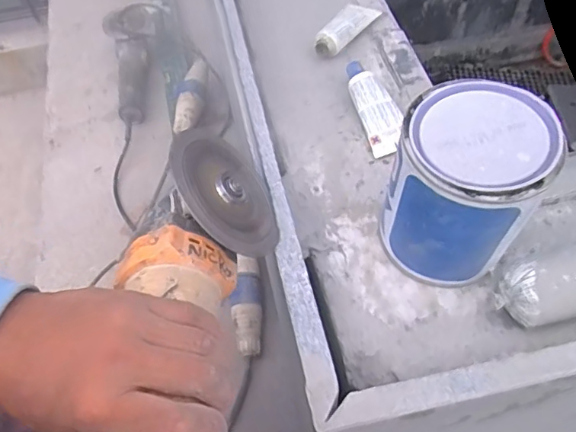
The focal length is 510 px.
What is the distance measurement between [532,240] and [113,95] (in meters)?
0.974

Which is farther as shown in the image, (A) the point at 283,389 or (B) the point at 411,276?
(A) the point at 283,389

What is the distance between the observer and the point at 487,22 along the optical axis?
1939mm

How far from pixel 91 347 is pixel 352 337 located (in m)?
0.201

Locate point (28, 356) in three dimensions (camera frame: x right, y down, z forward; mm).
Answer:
(-133, 72, 261)

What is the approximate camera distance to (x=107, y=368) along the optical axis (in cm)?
24.5

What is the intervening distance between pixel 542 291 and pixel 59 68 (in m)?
1.226

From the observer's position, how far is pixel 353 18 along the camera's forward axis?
582mm

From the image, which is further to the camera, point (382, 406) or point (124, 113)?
point (124, 113)

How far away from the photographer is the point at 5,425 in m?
0.522

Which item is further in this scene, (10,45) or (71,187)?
(10,45)

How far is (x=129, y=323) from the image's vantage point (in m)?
0.265

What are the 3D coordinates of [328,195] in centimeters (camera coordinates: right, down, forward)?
(3.7, -1.9, 46.9)

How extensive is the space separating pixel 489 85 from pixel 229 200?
196mm

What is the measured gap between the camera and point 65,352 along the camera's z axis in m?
0.259

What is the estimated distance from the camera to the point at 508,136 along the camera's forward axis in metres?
0.331

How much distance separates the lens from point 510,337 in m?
0.386

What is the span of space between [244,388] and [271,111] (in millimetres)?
440

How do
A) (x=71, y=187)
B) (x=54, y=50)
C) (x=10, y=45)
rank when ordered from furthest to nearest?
(x=10, y=45) > (x=54, y=50) > (x=71, y=187)

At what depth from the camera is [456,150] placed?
32.7 cm

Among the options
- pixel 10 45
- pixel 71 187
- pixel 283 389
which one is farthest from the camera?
pixel 10 45

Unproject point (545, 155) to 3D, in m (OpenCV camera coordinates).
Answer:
(0.158, -0.037, 0.318)

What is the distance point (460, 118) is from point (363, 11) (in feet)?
1.032
